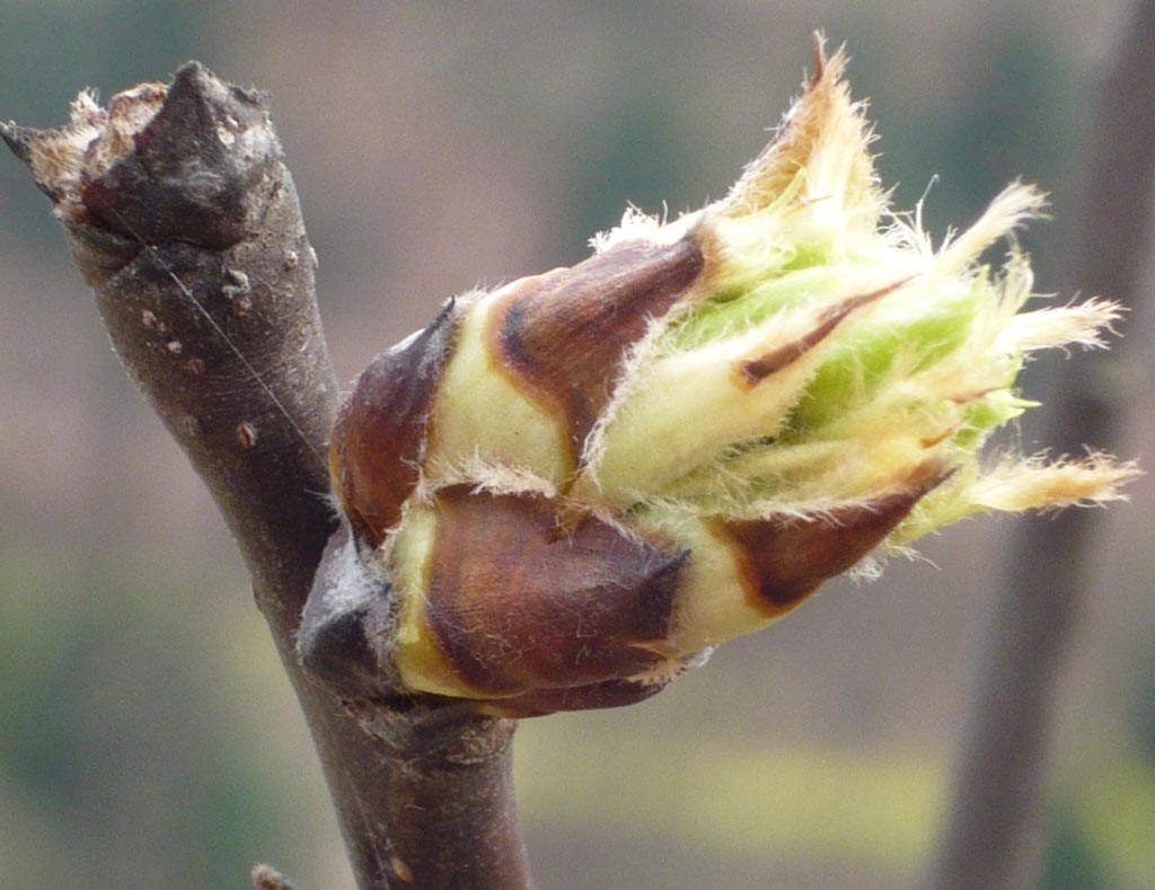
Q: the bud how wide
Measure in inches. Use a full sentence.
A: Width-wise, the bud comes in at 0.4 inches.
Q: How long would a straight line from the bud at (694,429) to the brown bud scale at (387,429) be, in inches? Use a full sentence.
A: Taking depth into account, the bud at (694,429) and the brown bud scale at (387,429) are 0.3 inches apart.
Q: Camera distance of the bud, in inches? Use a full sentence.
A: From the viewpoint of this photo, the bud is 1.7 inches away.
